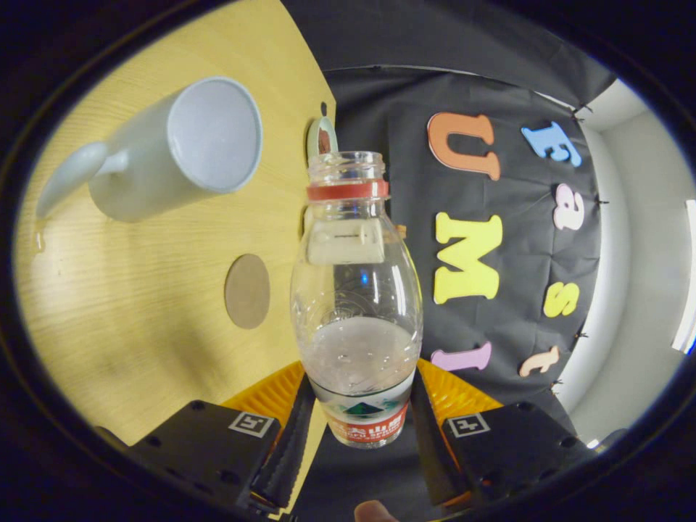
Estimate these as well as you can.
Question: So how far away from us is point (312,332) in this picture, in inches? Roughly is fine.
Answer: 4in

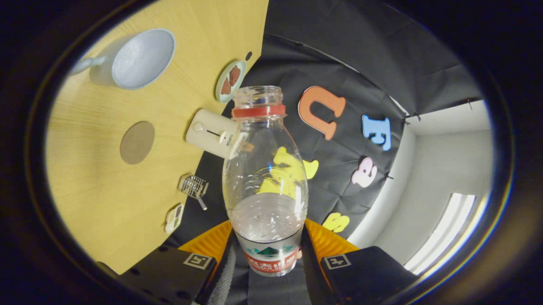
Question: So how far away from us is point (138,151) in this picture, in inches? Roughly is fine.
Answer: 9in

